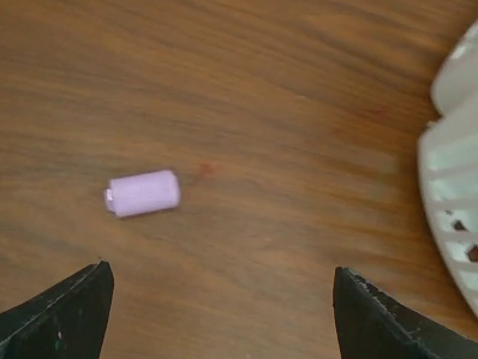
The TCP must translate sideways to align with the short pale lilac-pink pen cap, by 5.1 cm left.
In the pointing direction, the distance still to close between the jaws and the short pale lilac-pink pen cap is 11.0 cm.
